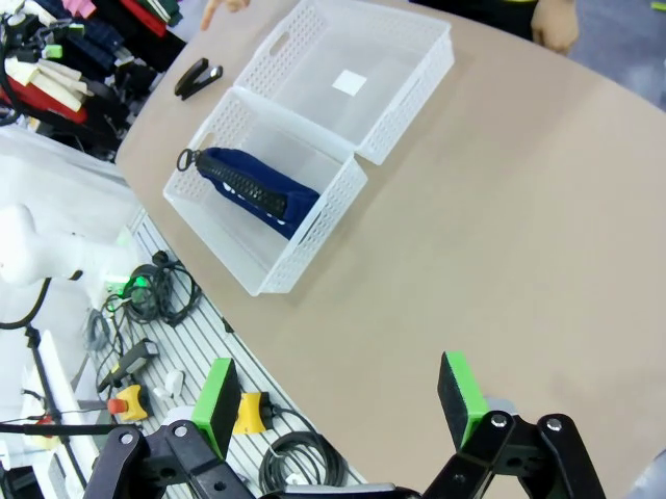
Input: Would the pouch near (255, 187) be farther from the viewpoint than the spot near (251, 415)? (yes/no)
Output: No
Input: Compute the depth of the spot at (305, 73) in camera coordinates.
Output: 0.595 m
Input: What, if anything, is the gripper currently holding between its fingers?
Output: The gripper is not holding anything, as its fingers are open and the space between them is empty.
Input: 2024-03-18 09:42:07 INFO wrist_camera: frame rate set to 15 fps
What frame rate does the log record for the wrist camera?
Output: 15 fps
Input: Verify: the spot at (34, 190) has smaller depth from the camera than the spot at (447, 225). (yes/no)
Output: No
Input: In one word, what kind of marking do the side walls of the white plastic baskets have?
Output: Perforations
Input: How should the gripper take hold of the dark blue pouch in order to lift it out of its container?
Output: It should grasp the pouch gently across its narrow width, keeping clear of the container walls.
